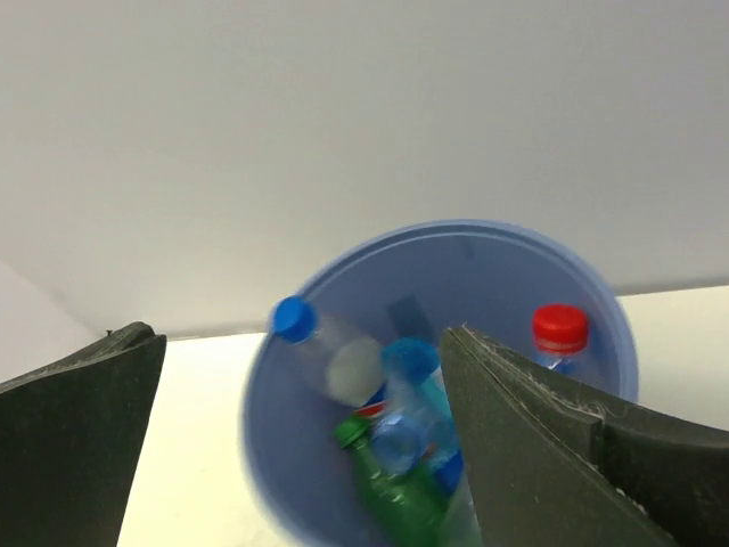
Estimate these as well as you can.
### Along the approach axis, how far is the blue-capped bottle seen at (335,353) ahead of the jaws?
~12.0 cm

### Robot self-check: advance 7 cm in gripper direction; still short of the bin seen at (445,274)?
yes

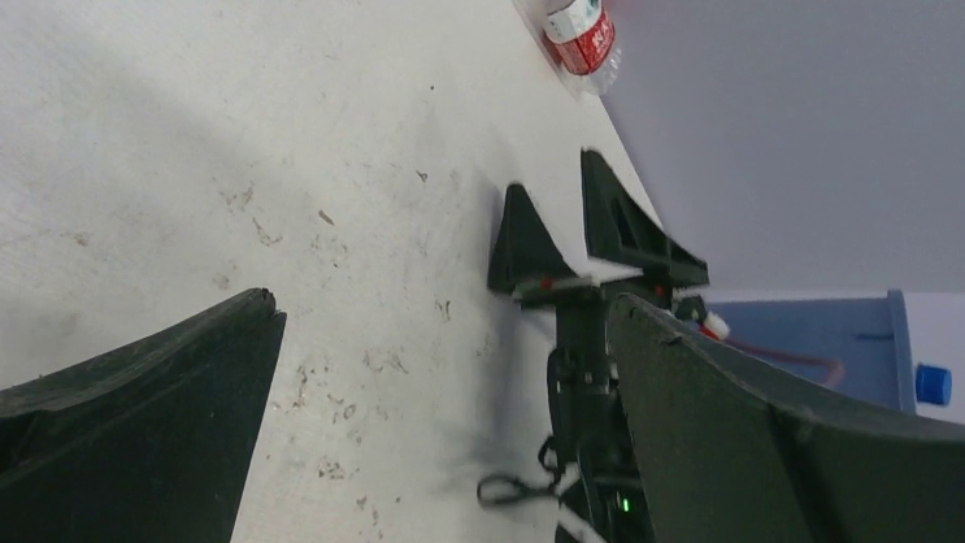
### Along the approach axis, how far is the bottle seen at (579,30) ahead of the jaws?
~39.1 cm

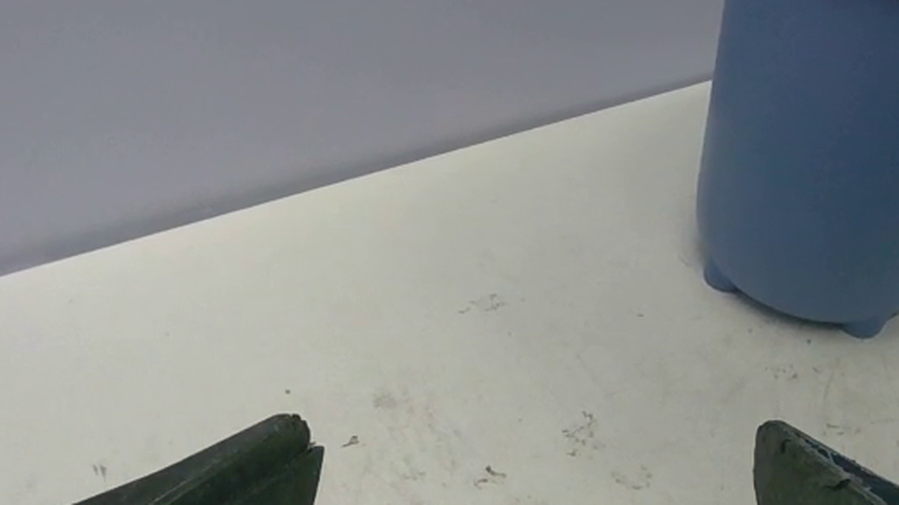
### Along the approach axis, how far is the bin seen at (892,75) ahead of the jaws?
~29.5 cm

